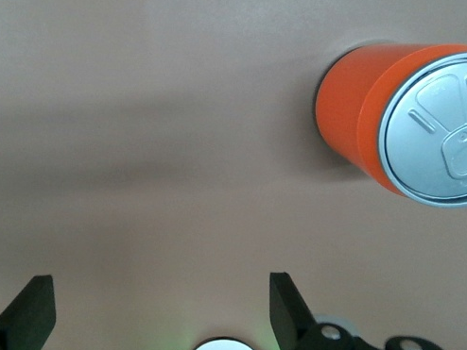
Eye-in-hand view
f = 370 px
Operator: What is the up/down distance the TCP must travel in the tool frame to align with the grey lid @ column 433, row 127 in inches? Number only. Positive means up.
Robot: +2.1
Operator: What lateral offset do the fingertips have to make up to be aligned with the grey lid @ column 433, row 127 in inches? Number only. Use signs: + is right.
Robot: +10.5
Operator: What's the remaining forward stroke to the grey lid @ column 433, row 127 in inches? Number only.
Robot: 8.4
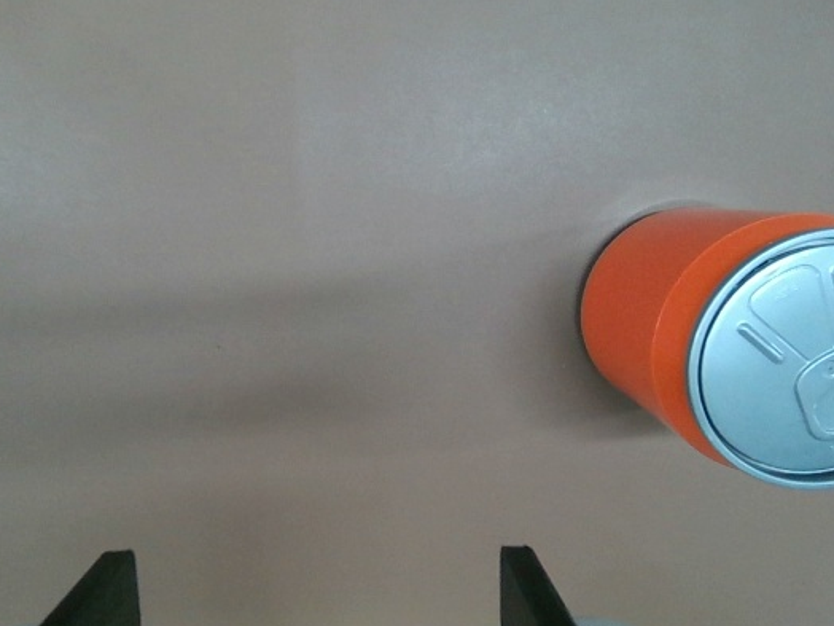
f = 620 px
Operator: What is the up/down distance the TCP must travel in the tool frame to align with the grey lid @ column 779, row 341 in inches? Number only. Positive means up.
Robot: +1.2
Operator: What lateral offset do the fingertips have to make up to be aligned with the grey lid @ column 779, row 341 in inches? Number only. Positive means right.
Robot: +10.5
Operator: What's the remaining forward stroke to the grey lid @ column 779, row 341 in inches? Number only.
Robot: 8.3
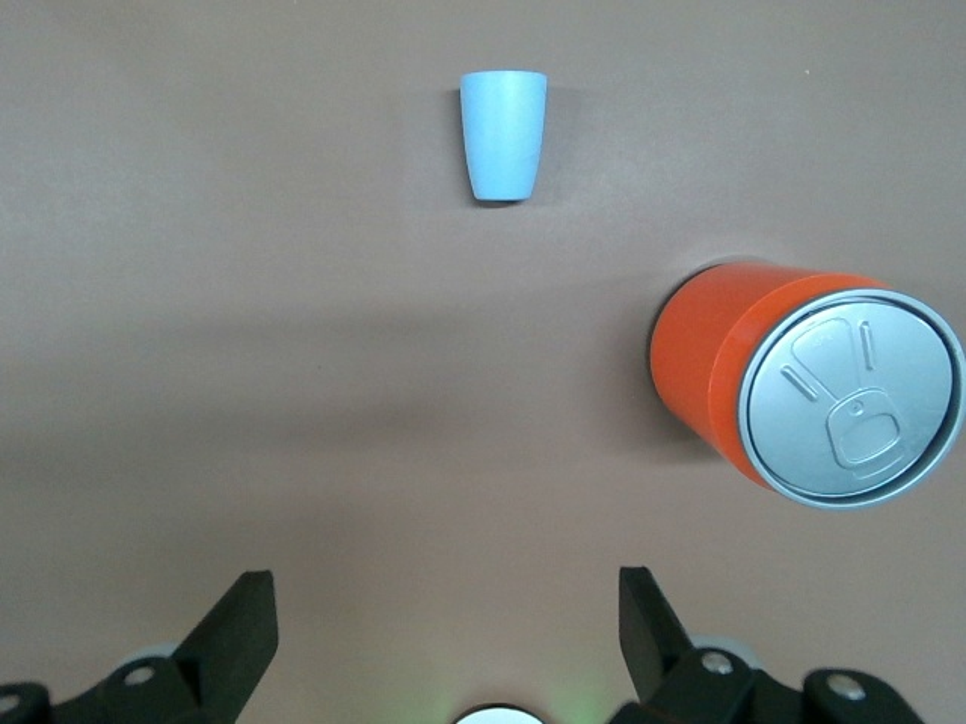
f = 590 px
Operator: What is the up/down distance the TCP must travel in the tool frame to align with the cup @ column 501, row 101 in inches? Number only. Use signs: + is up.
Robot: +9.6
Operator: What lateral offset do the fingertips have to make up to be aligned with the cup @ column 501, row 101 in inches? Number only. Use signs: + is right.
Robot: +1.1
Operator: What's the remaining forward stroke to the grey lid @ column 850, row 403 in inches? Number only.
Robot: 9.8
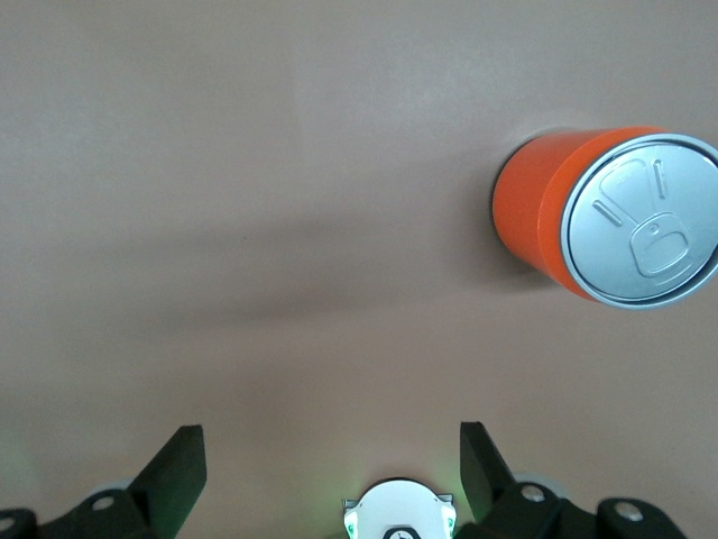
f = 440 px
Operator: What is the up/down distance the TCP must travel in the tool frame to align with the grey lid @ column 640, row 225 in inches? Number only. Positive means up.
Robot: +2.9
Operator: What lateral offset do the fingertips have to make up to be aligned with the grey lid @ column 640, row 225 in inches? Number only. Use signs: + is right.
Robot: +10.6
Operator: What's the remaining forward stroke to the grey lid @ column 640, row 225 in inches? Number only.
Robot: 9.5
